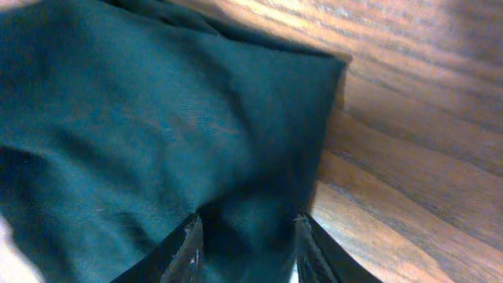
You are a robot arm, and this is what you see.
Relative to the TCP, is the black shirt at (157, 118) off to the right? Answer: No
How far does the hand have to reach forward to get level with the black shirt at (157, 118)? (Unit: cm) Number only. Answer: 4.6
